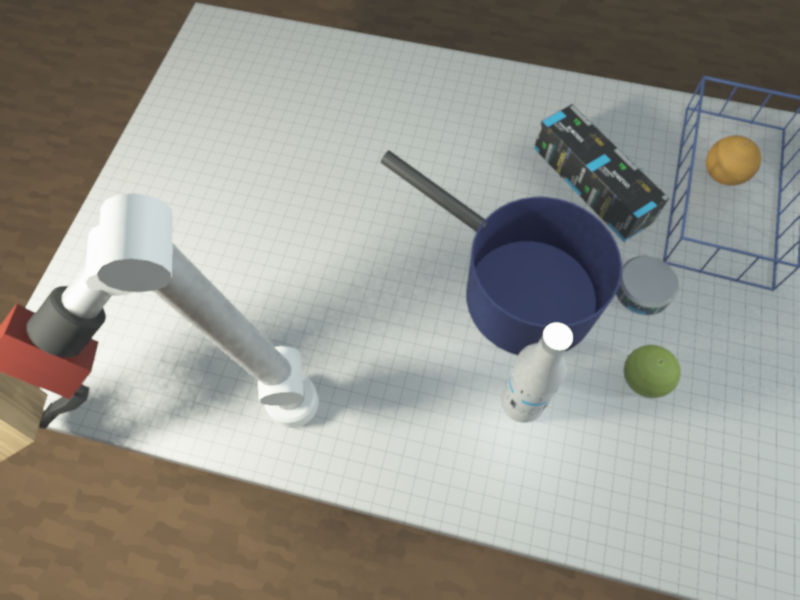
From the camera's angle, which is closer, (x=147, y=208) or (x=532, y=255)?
(x=147, y=208)

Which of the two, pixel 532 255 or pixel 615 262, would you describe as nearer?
pixel 615 262

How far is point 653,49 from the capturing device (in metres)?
2.055

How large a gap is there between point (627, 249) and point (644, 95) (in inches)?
12.57

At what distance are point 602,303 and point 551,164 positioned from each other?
0.277 metres

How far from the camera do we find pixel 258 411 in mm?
912

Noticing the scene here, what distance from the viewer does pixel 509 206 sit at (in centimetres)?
92.8

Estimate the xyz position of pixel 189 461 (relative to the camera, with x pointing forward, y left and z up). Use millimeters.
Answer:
(882, 279, -214)

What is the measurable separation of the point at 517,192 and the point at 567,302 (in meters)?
0.207

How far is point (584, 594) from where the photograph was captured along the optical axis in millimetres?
1379

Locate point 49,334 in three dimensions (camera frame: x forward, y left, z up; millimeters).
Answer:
(709, 374, -37)

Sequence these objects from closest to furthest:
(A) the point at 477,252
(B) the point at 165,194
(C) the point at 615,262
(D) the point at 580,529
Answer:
(D) the point at 580,529, (C) the point at 615,262, (A) the point at 477,252, (B) the point at 165,194

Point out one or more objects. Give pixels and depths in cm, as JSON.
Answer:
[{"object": "pot", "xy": [530, 264], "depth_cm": 100.7}, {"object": "box", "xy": [599, 172], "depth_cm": 100.2}]

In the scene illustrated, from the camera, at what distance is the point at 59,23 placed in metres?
2.114

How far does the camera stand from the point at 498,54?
204.8cm

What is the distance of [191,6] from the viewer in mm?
2145

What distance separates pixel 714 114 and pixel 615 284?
46.3 centimetres

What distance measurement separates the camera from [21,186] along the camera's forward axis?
1.837 m
